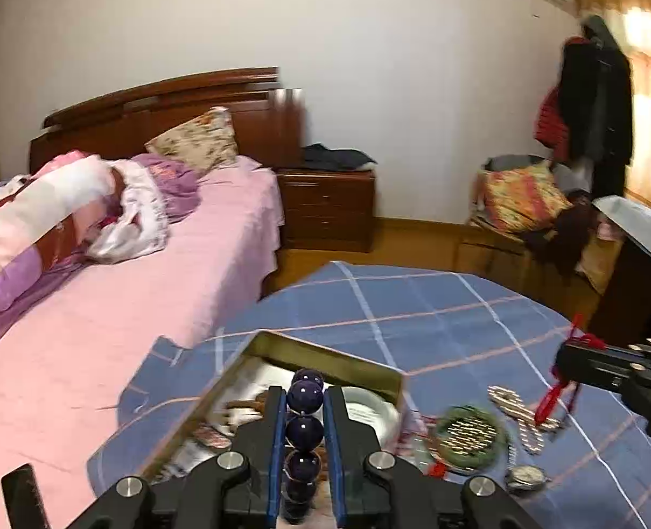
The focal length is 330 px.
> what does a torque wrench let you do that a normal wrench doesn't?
it lets you tighten a bolt to a specific set torque.
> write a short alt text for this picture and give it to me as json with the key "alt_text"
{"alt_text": "a robot gripper with dark beads over a cloth-covered table of jewelry in a bedroom"}
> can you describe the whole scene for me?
it's a bedroom with a pink-covered bed, a dark wooden headboard and a matching nightstand against a pale wall. in front is a table with a blue checked cloth, holding an open box and some jewelry. clothes hang in the corner near a bright curtain, beside a chair piled with fabric and a patterned cushion.
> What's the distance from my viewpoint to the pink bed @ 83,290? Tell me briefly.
692 millimetres or so.
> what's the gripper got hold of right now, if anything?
it's holding a string of dark, shiny round beads between its jaws.
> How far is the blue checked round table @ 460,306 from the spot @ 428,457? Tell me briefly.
About 250 millimetres, straight-line.
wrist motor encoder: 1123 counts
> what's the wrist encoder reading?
1123 counts
